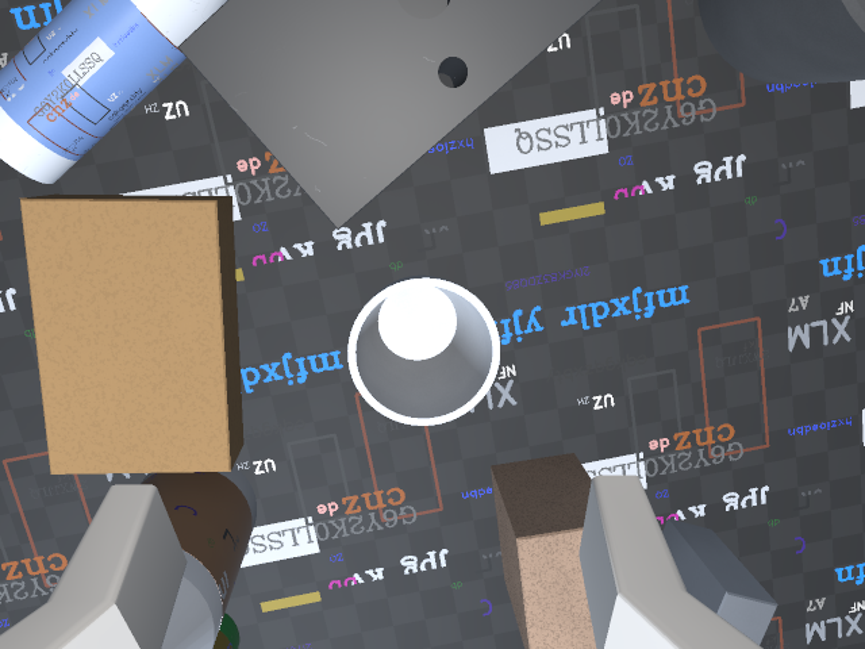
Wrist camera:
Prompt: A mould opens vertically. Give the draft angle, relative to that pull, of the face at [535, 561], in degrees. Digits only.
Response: 90

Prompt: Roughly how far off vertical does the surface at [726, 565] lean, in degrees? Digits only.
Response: 0

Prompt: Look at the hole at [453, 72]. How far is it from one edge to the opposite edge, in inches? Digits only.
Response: 0.5

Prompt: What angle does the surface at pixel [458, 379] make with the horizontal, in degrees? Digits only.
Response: 81

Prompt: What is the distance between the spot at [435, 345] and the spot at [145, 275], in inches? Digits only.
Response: 5.4

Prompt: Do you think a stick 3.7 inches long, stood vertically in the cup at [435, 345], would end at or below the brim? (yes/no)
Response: No

